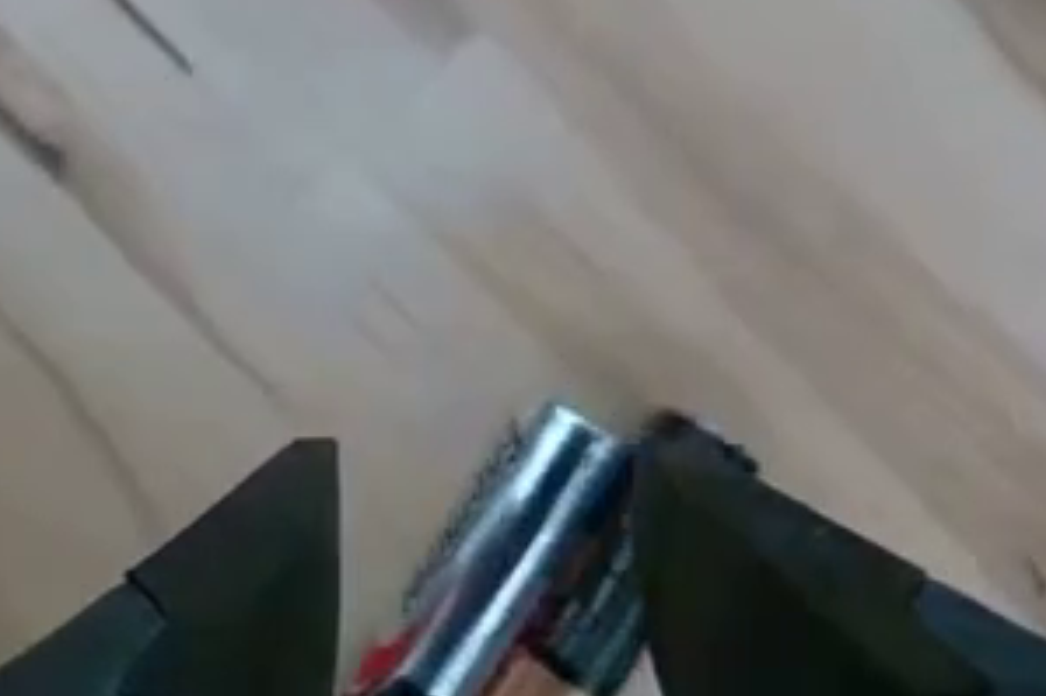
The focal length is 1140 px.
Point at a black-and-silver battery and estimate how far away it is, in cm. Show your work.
Location: (536, 512)
Edges: (427, 564), (521, 631)
Span in the image = √((521 - 427)² + (631 - 564)²) = 115 px
Physical span ≈ 1.3 cm
Distance = focal length × physical span / span in the image = 1140 × 1.3 / 115 = 12.9 cm
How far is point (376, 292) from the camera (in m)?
0.140
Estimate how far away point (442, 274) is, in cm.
14.0
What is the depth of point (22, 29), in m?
0.142
